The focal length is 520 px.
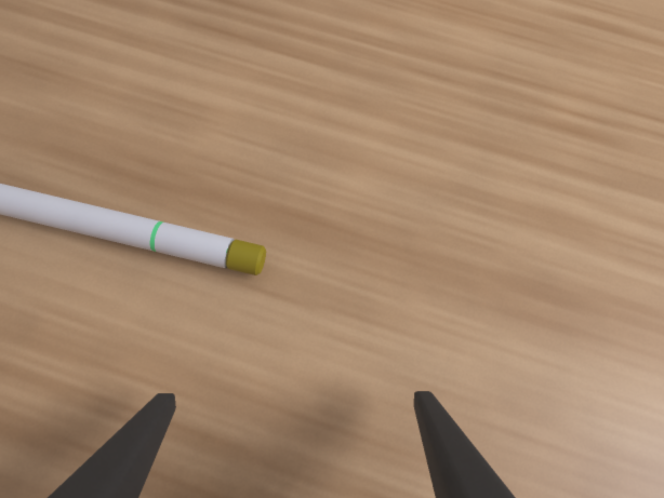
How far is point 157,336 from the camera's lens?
17.3 cm

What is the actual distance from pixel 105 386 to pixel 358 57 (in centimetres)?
16.1

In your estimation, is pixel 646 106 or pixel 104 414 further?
pixel 646 106

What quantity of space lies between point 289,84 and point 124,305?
109mm

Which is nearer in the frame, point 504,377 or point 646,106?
point 504,377

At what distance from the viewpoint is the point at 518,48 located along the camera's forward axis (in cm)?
22.9

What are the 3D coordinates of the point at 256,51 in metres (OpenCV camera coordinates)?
(-0.032, -0.084, 0.221)

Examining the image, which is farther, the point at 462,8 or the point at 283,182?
the point at 462,8

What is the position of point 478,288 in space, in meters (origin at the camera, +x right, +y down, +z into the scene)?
(0.052, 0.014, 0.185)

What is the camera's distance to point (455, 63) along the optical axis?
22.4 cm

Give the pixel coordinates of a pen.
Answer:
(125,228)

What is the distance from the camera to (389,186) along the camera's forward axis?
0.653 ft

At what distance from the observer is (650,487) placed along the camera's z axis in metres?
0.16

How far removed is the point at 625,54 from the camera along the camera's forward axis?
23.0 centimetres

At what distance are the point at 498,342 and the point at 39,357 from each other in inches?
5.98

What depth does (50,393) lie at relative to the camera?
16.5cm

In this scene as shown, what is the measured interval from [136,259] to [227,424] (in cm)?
6.6

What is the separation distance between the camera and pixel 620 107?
0.22m
